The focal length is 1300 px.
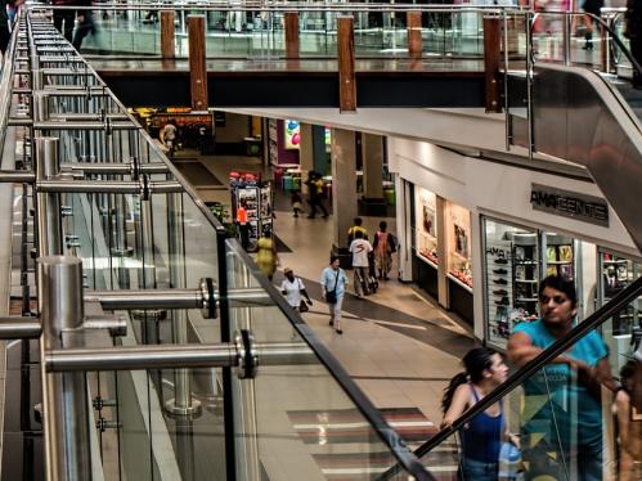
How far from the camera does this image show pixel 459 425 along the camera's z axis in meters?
6.03

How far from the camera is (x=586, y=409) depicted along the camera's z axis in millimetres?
6054

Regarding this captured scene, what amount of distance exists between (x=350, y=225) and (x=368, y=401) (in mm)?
28690

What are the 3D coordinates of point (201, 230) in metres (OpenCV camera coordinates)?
(-0.18, -0.01, 1.93)

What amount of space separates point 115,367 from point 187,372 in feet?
1.85

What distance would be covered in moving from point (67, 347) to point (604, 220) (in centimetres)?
1515

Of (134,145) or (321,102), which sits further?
(321,102)

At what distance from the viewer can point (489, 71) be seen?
1815cm

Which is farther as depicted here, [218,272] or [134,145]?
[134,145]

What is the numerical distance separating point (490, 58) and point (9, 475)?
51.6 feet

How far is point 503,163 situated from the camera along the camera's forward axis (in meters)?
19.2

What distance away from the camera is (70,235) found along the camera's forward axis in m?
3.54

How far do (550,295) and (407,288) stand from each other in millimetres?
19352

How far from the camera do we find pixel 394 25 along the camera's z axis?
64.2 ft

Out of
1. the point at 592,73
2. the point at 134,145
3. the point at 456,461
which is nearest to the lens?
the point at 134,145

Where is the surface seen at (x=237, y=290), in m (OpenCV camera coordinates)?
(-0.10, 0.06, 1.54)

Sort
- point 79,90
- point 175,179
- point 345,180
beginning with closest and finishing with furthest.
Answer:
point 175,179, point 79,90, point 345,180

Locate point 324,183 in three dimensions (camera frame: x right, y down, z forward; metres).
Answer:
(0.11, -1.57, 35.86)

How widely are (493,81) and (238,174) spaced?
515 inches

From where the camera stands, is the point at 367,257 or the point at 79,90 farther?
the point at 367,257

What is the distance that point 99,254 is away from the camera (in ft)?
12.0

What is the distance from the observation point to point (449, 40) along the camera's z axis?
19.0 metres

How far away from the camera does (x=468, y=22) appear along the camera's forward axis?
61.2 ft
